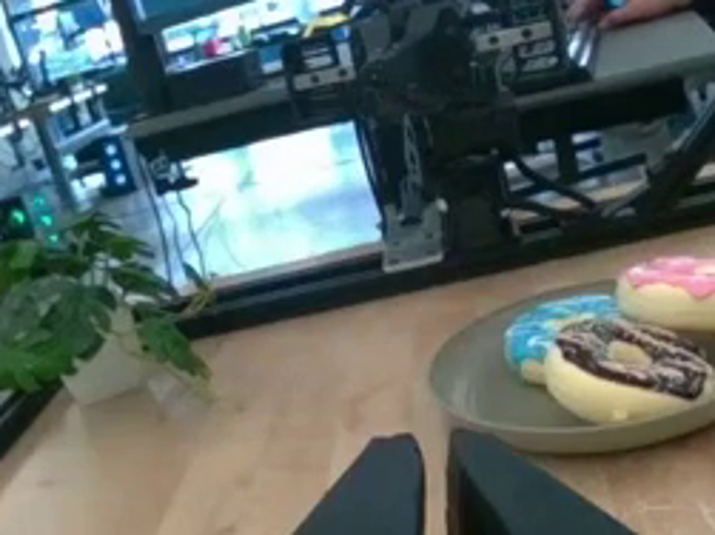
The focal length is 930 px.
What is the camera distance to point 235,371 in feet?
2.216

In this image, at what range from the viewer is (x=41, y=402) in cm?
70.7

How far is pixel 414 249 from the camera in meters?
0.774

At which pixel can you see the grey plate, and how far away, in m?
(514, 399), 0.509 m

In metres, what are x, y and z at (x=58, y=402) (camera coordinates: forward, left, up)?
(0.710, 0.233, -0.106)

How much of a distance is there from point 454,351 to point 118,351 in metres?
0.249

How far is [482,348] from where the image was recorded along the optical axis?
1.835 ft

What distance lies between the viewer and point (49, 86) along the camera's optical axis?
453.7 cm

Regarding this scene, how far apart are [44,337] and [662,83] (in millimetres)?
758

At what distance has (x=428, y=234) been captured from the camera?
2.563 ft

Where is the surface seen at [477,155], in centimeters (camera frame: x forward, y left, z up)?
(73.9, -9.5, 8.9)

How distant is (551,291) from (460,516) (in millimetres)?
558

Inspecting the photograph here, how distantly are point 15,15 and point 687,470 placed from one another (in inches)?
191.38

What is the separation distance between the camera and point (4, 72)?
183.30 inches

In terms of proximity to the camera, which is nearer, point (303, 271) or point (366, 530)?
point (366, 530)

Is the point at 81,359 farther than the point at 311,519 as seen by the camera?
Yes

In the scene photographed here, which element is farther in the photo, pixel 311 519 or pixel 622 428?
pixel 622 428

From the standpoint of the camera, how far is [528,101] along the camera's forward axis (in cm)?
105.7
